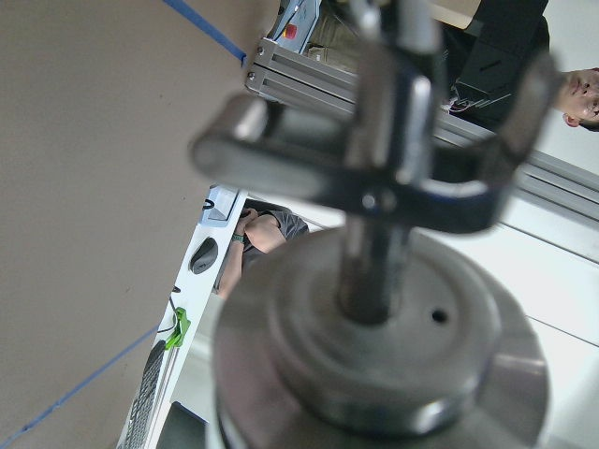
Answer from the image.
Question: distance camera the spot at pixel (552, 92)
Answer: I'd say 12.1 cm.

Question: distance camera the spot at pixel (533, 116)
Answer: I'd say 12.0 cm.

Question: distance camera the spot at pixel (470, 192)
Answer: I'd say 10.8 cm.

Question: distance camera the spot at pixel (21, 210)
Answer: I'd say 27.7 cm.

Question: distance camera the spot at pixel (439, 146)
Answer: I'd say 11.6 cm.

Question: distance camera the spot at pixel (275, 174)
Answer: I'd say 10.9 cm.

